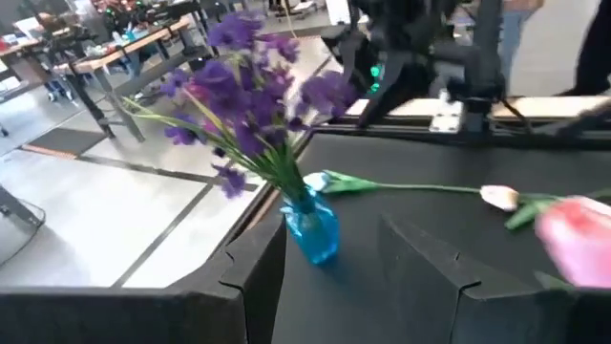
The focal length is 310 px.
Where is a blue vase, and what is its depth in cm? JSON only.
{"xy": [312, 224], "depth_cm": 43.4}
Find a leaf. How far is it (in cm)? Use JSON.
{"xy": [533, 208], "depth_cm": 46.3}
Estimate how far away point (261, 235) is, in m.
0.083
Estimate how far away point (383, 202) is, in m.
0.558
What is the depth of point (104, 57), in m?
2.923
